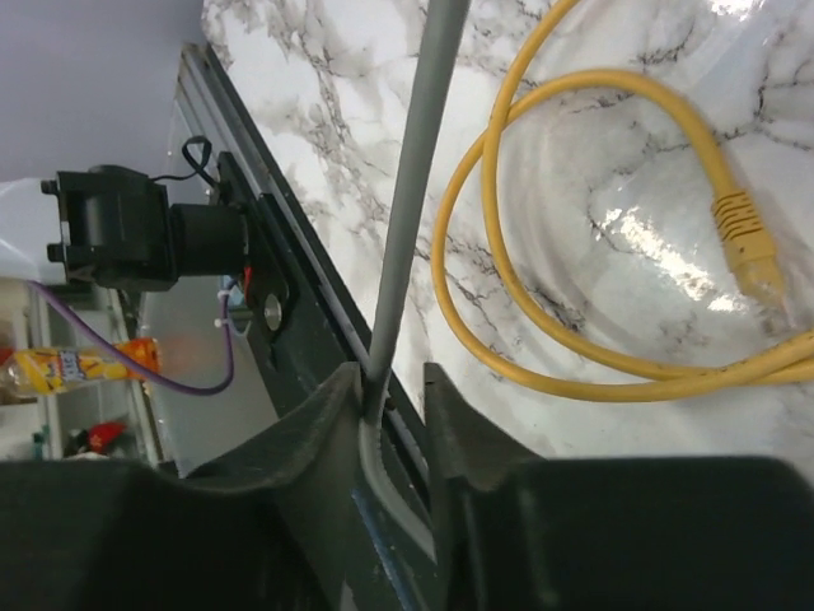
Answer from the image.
I'm curious how long the yellow plug located at (751, 251) is. Measure in inches.
=> Approximately 1.3 inches.
